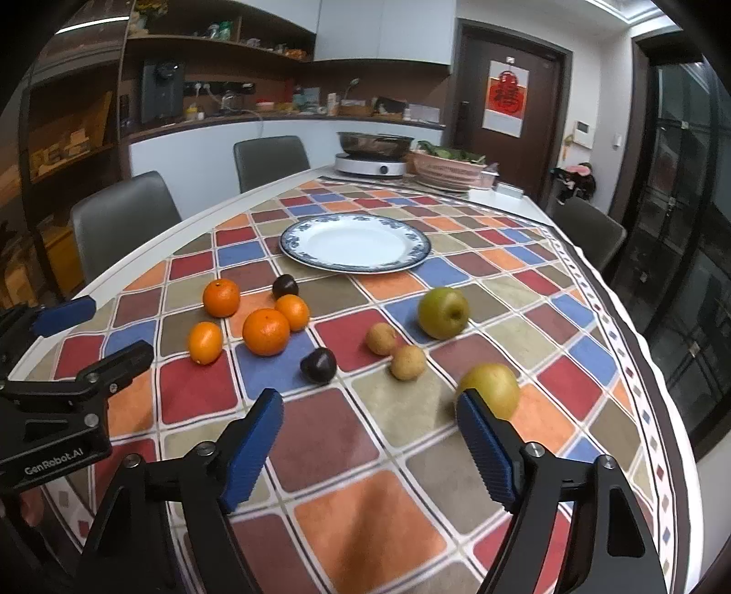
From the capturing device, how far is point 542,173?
6.068 feet

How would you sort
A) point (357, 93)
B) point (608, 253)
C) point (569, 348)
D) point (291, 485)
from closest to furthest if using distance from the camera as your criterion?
point (291, 485)
point (569, 348)
point (608, 253)
point (357, 93)

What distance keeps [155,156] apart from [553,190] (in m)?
2.545

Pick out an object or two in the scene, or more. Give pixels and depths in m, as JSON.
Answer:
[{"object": "yellow apple", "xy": [491, 389], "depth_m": 0.165}, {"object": "green apple", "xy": [443, 312], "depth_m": 0.234}, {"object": "blue-rimmed white plate", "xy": [357, 244], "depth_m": 0.404}]

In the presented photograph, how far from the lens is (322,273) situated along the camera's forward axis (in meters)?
0.336

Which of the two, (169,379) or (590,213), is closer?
(169,379)

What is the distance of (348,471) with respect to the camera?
0.155m

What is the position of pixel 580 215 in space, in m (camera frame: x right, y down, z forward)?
(0.651, -0.306, 0.653)

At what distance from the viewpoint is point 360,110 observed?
172.9 cm

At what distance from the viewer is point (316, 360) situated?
0.200m

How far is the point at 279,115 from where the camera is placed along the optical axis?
4.150ft

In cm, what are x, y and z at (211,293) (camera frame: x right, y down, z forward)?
(-15.2, -2.1, 24.0)

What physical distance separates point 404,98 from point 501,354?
2.266 m

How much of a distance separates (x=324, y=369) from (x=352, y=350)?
1.81 inches

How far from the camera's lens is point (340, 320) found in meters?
0.270

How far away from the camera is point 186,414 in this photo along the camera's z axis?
0.552ft

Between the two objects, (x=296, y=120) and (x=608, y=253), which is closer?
(x=608, y=253)

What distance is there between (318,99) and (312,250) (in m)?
2.291
